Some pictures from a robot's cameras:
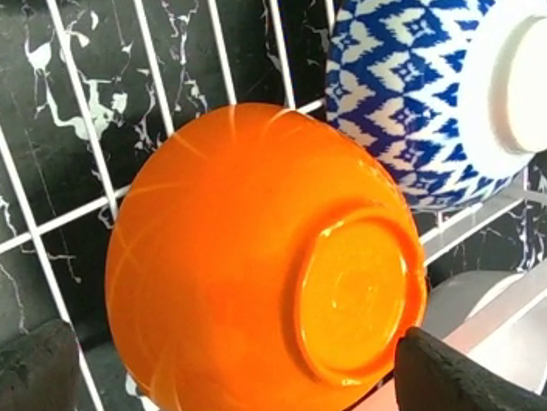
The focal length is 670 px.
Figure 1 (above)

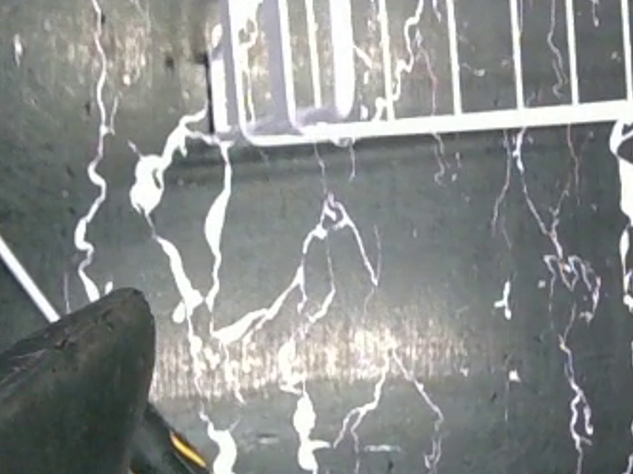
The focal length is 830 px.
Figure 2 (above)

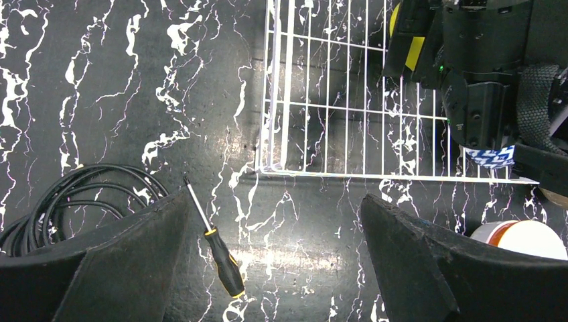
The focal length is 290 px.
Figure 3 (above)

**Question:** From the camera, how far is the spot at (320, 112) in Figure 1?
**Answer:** About 0.315 metres.

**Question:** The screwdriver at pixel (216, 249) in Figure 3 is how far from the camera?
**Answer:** About 0.346 metres.

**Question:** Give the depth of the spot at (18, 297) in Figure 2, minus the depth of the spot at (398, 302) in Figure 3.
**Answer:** 0.195 metres.

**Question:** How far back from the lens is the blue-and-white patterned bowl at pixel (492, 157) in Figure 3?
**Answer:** About 0.385 metres.

